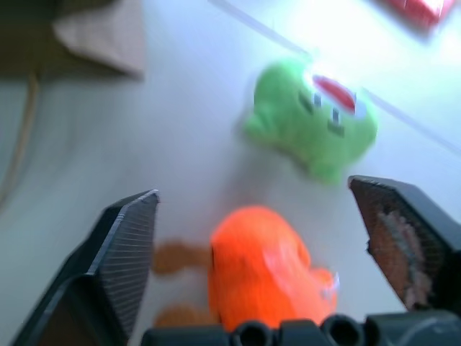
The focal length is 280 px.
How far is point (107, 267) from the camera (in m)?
0.064
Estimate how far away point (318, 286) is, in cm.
14.5
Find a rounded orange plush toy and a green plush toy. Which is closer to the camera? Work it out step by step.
Rounded orange plush toy: pixel (263, 280), depth ≈ 13.4 cm
Green plush toy: pixel (306, 115), depth ≈ 19.6 cm
Compare the depths: 13.4 < 19.6
Closer: rounded orange plush toy
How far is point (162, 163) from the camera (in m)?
0.187
